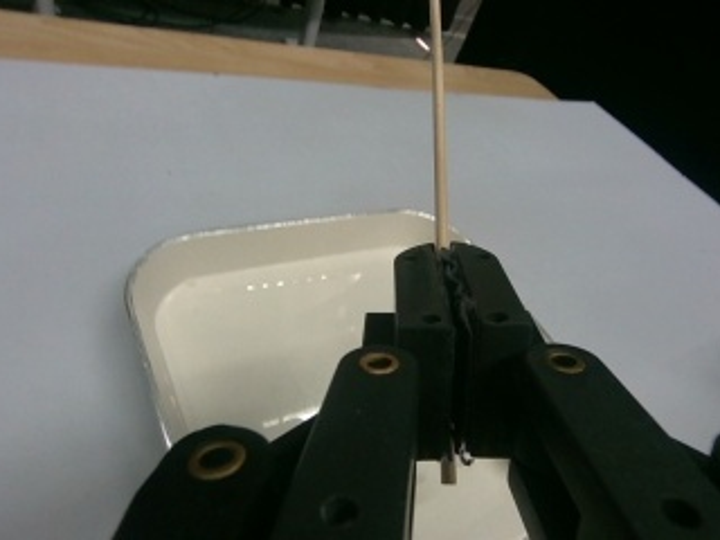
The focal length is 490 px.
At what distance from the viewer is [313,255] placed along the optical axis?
218mm

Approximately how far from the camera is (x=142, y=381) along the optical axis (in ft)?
0.534

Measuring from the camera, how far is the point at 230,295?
0.194m

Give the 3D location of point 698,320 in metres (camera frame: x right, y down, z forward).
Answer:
(0.206, 0.031, 0.280)

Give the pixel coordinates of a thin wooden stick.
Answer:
(437,111)

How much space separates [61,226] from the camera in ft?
0.644

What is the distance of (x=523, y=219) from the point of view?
30.0 centimetres

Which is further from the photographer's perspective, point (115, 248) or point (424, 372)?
point (115, 248)

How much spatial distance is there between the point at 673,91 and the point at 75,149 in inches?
33.70

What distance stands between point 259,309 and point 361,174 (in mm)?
119

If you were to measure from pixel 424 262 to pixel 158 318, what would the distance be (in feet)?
0.363

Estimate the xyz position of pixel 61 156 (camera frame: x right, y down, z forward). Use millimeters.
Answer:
(-130, -50, 222)

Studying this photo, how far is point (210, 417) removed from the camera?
6.25 inches

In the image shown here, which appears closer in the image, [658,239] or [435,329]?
[435,329]

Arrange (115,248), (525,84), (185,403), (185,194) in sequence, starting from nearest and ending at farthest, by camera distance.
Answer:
1. (185,403)
2. (115,248)
3. (185,194)
4. (525,84)

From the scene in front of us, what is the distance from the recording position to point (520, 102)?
43.6 centimetres

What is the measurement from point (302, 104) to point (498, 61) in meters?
0.981

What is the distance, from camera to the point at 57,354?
16.1 centimetres
